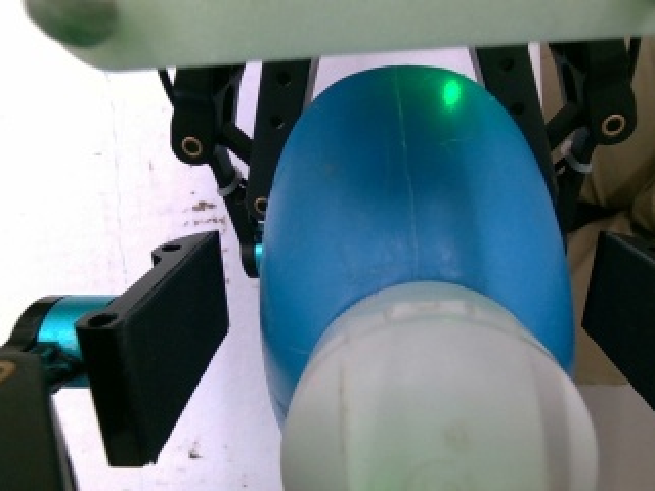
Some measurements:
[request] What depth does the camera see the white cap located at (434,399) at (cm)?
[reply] Around 4.9 cm.
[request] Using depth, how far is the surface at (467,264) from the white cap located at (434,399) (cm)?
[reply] Around 2.9 cm.
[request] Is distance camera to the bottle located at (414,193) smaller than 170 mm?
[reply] Yes.
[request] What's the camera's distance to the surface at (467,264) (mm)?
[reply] Around 72 mm.
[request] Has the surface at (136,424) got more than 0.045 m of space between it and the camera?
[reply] Yes.
